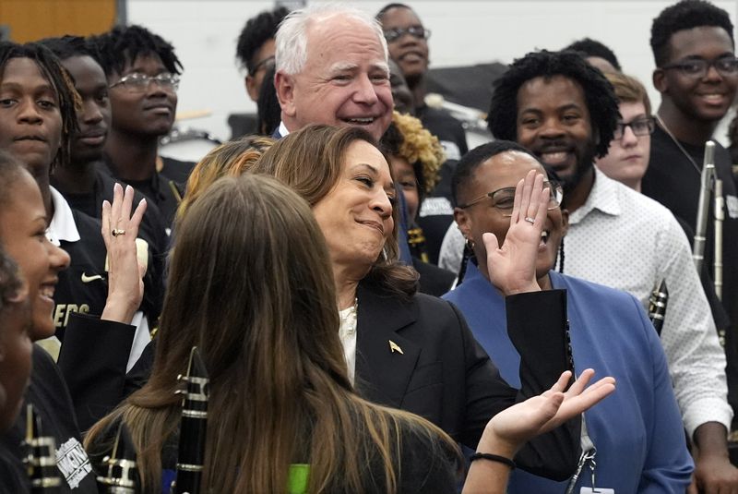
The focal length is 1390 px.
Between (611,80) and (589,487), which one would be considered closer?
(589,487)

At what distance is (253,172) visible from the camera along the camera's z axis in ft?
11.2

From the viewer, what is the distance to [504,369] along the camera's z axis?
388cm

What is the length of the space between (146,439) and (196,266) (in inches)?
13.7

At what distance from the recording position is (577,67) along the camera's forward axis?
5254 mm

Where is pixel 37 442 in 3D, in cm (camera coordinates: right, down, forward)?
(-54, 32, 225)

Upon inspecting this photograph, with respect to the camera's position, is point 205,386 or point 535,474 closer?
point 205,386

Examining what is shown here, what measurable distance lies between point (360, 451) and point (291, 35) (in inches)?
99.9

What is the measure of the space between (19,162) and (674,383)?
2659 mm

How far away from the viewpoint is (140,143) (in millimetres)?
5969

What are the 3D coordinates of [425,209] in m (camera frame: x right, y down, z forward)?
(0.26, -0.18, 6.47)

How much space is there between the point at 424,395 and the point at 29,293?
1.09 metres

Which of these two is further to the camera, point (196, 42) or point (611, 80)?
point (196, 42)

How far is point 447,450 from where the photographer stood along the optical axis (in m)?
2.74

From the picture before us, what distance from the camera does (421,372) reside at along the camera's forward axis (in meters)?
3.34

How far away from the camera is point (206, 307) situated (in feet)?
8.64

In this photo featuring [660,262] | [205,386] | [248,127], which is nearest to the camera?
[205,386]

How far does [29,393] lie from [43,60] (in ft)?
7.17

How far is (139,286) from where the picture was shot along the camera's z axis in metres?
3.78

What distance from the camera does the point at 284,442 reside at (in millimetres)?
2533

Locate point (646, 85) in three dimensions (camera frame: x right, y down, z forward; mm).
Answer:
(2036, -1186, 10195)

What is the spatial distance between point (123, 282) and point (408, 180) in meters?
2.12

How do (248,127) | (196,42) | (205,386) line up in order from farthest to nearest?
(196,42)
(248,127)
(205,386)
